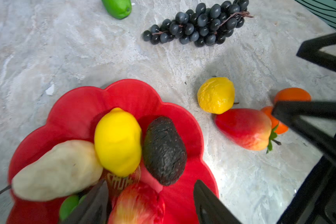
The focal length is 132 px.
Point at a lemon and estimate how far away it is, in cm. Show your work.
Position in the image: (117, 141)
Opposite edges: (94, 142), (140, 142)
Apparent size = 140 - 94 = 46 px
Physical size ~ 5.8 cm
Distance = focal length * physical size / apparent size = 132 * 5.8 / 46 = 16.6 cm
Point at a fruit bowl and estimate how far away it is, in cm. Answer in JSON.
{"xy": [127, 89], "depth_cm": 19.8}
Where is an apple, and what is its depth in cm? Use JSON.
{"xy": [137, 202], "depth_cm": 14.2}
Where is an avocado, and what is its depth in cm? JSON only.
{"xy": [164, 150], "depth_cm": 16.0}
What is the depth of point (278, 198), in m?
0.206
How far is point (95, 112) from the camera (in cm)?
20.5
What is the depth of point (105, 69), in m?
0.255
